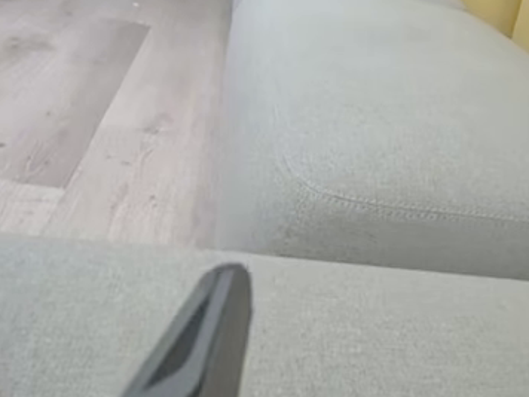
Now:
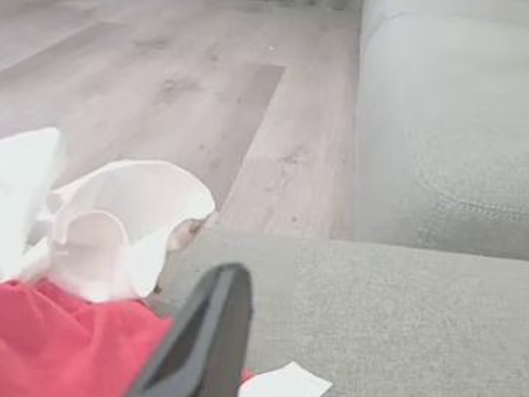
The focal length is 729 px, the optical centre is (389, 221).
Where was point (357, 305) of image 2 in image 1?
hidden
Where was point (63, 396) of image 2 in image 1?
out of view
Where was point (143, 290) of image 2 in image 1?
out of view
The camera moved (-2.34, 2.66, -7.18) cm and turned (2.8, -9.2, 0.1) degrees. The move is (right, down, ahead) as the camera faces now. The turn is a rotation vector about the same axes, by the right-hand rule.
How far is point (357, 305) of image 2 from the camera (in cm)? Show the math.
In image 1: hidden, so can't triangulate
Depth by eye ≈ 41.8 cm
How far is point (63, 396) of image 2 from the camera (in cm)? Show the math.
In image 1: out of view, so can't triangulate
Depth by eye ≈ 28.6 cm
